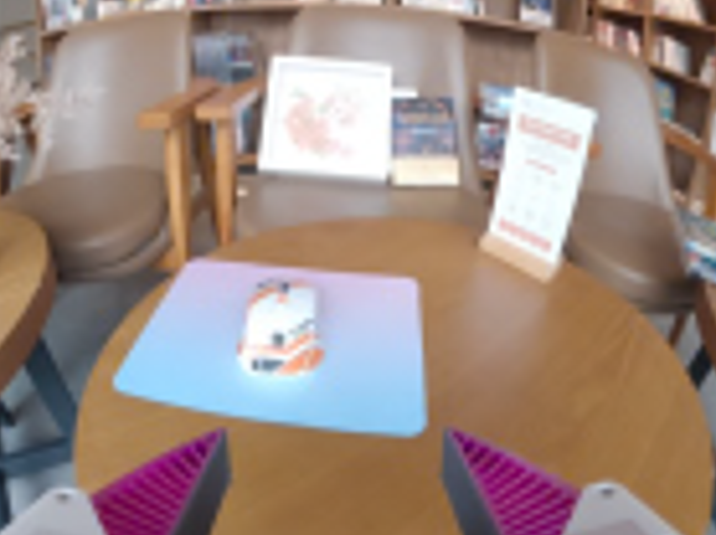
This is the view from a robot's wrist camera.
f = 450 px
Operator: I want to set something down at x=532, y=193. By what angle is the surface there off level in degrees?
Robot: ~89 degrees.
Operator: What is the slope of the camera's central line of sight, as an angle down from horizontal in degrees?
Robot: ~34 degrees.
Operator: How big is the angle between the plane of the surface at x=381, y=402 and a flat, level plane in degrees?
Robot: ~1 degree.
